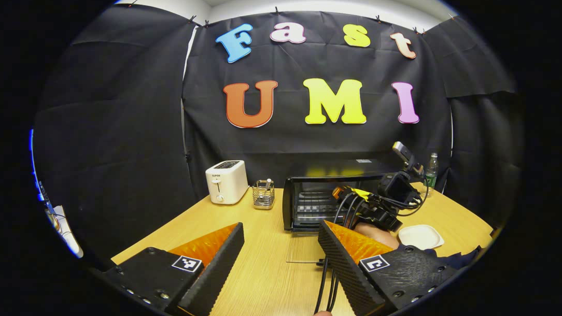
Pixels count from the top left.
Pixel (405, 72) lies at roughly 28.1 inches from the camera.
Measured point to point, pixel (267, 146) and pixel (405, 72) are 42.6 inches apart.
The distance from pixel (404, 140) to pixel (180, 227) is 47.3 inches.
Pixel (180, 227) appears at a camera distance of 17.2 inches.
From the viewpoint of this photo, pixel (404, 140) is 31.0 inches away.
